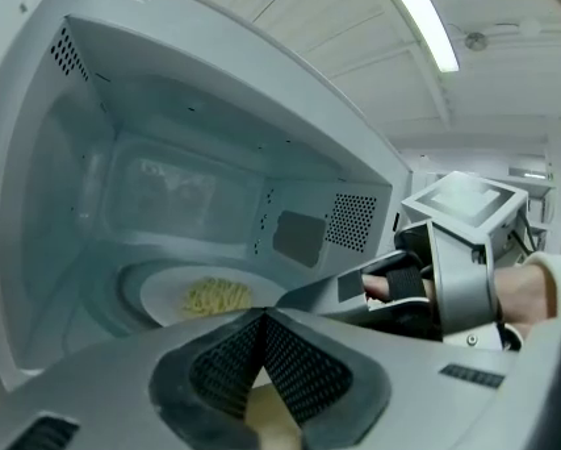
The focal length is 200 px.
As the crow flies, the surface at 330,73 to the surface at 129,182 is 2571 mm.
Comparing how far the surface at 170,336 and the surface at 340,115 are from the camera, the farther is the surface at 340,115.
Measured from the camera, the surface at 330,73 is 1969 mm away.
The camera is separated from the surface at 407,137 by 2657 mm.
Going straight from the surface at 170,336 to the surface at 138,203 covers 298 mm.
